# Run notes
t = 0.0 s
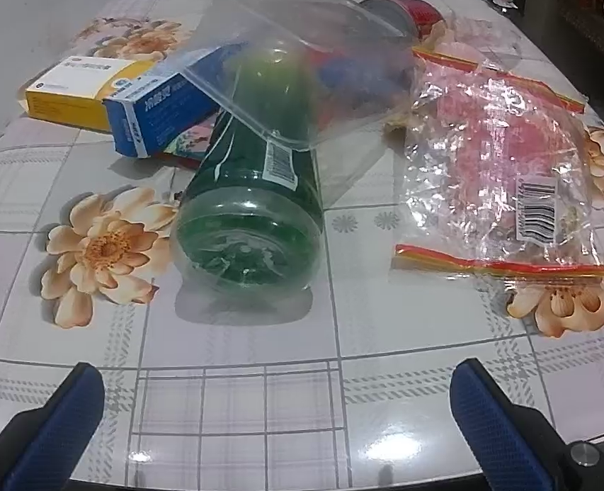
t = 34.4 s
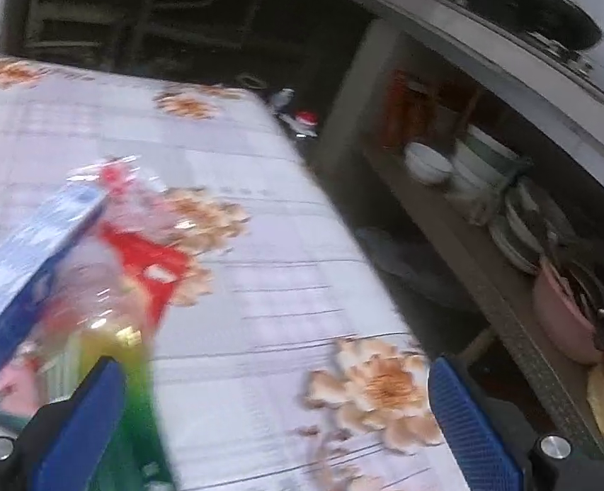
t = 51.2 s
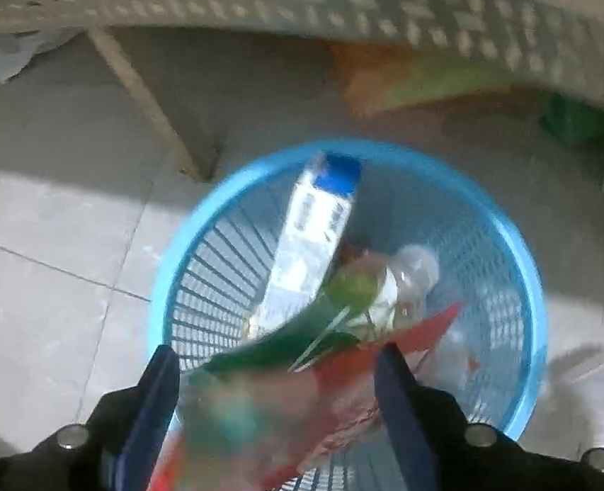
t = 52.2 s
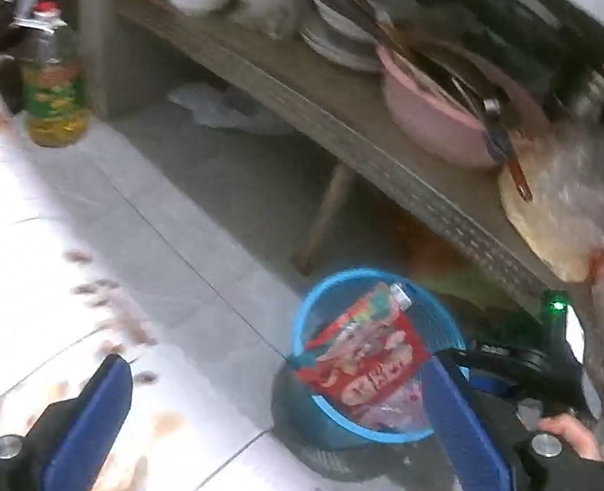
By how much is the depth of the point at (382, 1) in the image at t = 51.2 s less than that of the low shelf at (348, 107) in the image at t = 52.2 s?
43.7 centimetres
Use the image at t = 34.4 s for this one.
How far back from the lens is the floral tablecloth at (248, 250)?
41.0 centimetres
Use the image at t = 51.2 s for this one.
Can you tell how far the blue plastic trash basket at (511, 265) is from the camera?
25.7 centimetres
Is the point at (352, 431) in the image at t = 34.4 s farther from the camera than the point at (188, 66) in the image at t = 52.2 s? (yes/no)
no
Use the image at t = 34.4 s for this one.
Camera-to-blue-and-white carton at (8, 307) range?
19.6 centimetres
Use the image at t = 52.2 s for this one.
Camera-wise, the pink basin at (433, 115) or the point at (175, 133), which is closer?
the pink basin at (433, 115)
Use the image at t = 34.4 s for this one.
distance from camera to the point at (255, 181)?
51.0 centimetres
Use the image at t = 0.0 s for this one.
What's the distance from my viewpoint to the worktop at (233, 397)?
18.0 centimetres
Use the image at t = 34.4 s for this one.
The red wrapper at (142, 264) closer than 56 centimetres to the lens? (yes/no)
yes
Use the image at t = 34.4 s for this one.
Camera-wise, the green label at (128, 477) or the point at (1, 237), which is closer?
the green label at (128, 477)
